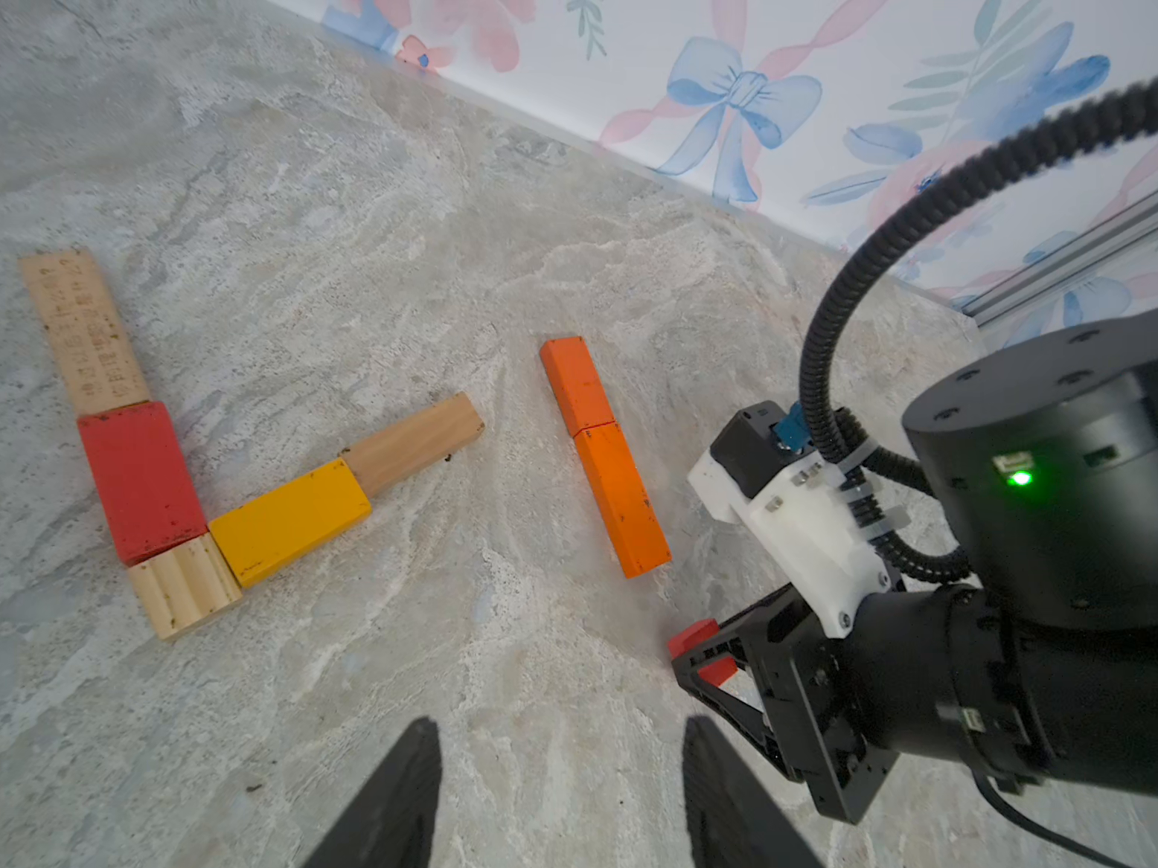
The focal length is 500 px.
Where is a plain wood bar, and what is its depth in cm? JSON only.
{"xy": [85, 330], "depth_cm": 21.5}
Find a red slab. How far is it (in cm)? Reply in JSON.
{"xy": [138, 482], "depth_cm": 20.5}
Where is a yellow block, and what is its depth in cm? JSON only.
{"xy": [291, 521], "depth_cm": 22.4}
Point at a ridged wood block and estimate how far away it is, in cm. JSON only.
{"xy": [185, 586], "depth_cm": 20.0}
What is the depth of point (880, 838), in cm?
31.9
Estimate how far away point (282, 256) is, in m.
0.28
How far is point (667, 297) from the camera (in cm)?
41.2
